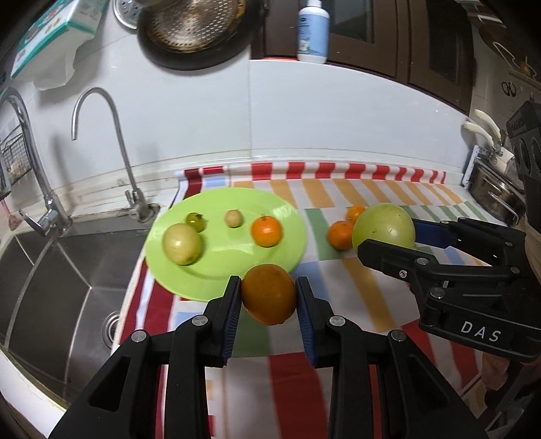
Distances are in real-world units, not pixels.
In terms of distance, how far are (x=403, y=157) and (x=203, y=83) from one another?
0.498 m

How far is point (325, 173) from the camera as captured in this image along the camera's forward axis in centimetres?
42.8

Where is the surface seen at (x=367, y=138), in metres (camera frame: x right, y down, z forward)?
(0.227, -0.207, 0.401)

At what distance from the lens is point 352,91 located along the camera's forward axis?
0.329 m

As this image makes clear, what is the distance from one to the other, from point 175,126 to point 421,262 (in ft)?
1.408

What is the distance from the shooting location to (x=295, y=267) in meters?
0.249

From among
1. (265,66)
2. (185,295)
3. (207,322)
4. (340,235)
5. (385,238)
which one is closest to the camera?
(207,322)

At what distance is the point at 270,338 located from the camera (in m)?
0.179

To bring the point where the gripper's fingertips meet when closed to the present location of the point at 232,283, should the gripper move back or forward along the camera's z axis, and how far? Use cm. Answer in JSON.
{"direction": "back", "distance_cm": 2.2}

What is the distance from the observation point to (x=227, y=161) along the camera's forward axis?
0.401 m

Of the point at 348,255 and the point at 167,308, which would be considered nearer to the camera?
the point at 167,308

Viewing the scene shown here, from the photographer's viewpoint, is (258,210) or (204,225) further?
(258,210)

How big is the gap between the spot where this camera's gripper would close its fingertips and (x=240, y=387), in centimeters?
10.7

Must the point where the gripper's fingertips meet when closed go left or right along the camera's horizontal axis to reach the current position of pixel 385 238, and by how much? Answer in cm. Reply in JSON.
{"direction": "right", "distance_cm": 7.8}

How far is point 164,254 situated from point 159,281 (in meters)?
0.047

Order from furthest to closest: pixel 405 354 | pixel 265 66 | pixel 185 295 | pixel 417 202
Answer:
pixel 417 202 → pixel 265 66 → pixel 185 295 → pixel 405 354

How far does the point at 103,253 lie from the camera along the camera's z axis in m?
0.289

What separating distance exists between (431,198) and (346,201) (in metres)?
0.266

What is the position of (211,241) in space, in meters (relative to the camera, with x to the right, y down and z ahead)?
(-0.077, 0.017, 0.278)

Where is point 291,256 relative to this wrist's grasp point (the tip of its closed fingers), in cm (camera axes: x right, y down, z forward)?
(2.9, -0.3, 11.2)

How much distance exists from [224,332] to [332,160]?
0.420 m

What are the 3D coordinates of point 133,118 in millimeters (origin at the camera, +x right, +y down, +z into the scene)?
(-272, -225, 311)

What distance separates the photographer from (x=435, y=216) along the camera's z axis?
0.338m

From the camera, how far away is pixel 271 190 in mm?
390

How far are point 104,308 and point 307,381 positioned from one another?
10.49 inches

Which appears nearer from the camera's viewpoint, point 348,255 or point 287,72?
point 348,255

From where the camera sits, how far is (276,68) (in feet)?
0.965
